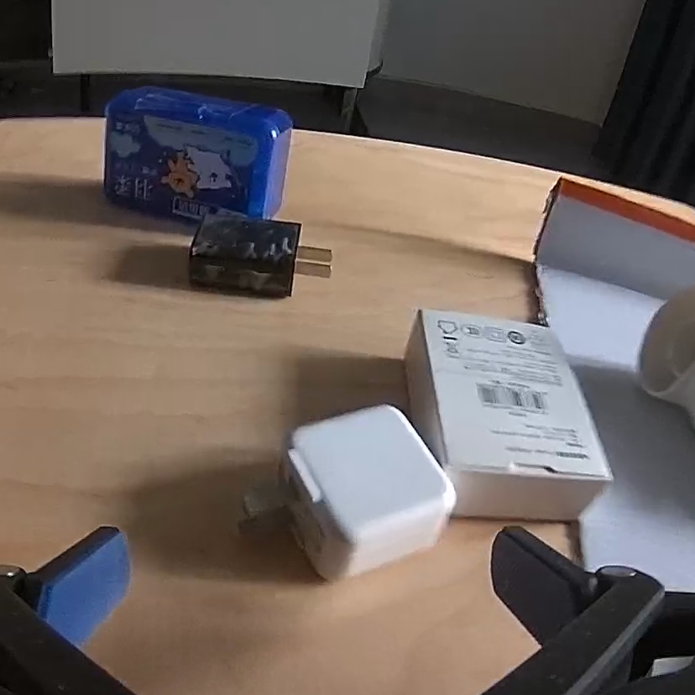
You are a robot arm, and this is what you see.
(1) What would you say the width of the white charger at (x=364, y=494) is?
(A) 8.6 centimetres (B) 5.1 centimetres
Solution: B
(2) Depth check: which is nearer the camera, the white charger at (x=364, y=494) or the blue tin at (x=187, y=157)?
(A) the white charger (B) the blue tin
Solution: A
